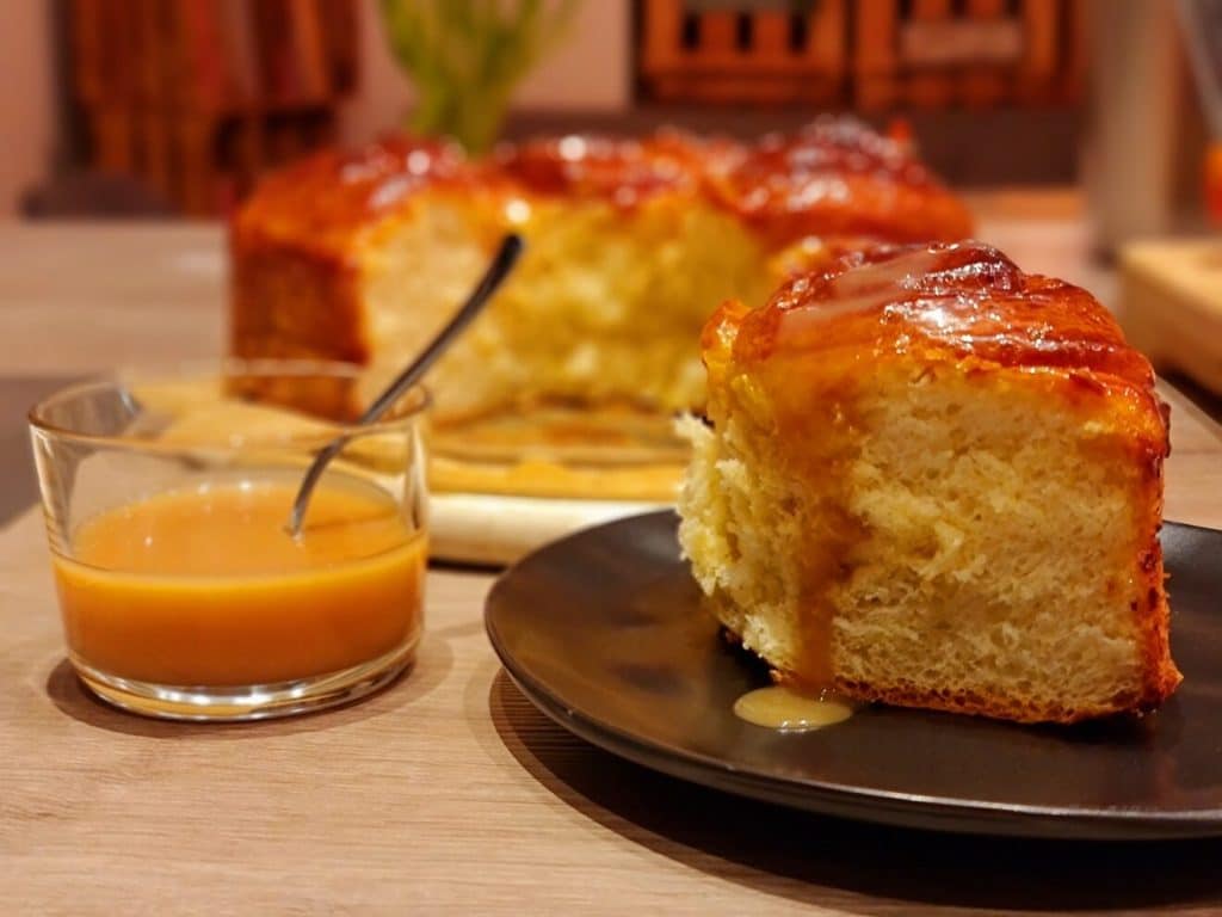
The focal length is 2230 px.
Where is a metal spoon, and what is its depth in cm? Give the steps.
Location: (413, 369)
Edge pixels: (289, 533), (520, 238)
Size in pixels = √((520 - 289)² + (533 - 238)²) = 375 px
Actual size ≈ 8.2 cm
Depth = focal length × actual size / size in pixels = 2230 × 8.2 / 375 = 48.8 cm
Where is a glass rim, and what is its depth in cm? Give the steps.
Location: (220, 371)
Edge pixels: (26, 412), (429, 394)
Size in pixels = √((429 - 26)² + (412 - 394)²) = 403 px
Actual size ≈ 9.5 cm
Depth = focal length × actual size / size in pixels = 2230 × 9.5 / 403 = 52.6 cm
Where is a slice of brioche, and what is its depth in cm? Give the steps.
Location: (936, 490)
Edge pixels: (709, 324), (1178, 672)
Size in pixels = √((1178 - 709)² + (672 - 324)²) = 584 px
Actual size ≈ 10.5 cm
Depth = focal length × actual size / size in pixels = 2230 × 10.5 / 584 = 40.1 cm
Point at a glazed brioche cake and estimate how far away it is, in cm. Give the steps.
Location: (579, 250)
Edge pixels: (238, 293), (958, 207)
Size in pixels = √((958 - 238)² + (293 - 207)²) = 725 px
Actual size ≈ 24.0 cm
Depth = focal length × actual size / size in pixels = 2230 × 24.0 / 725 = 73.8 cm
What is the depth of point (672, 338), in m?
0.764
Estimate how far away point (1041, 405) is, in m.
0.391
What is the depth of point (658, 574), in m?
0.461
